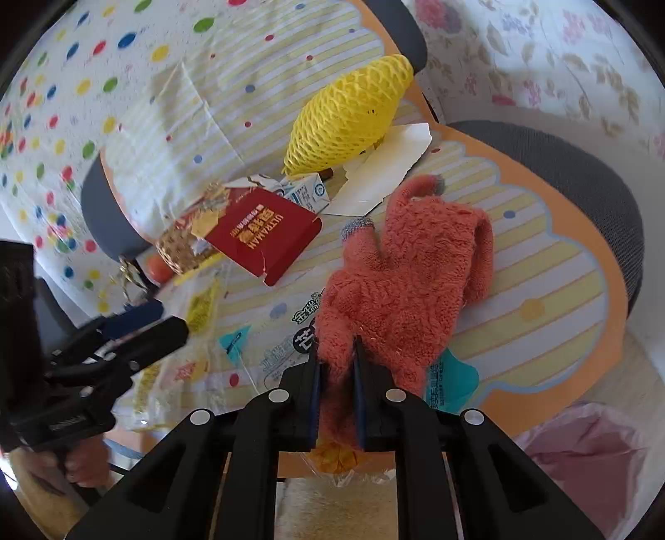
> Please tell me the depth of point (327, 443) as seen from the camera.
11.2 centimetres.
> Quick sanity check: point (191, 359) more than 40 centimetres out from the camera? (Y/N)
N.
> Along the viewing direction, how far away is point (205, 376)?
17.5 centimetres.
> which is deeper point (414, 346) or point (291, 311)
Point (291, 311).
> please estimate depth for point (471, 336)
11.1 centimetres.
